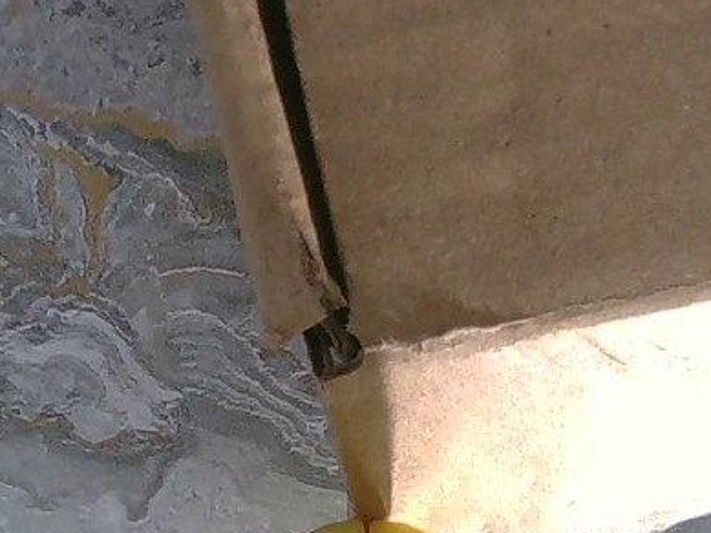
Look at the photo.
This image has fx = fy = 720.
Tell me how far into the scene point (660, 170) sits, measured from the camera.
8.6 centimetres
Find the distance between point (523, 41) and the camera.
8.3 centimetres
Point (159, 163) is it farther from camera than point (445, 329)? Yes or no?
yes
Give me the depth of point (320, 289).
7.6 centimetres
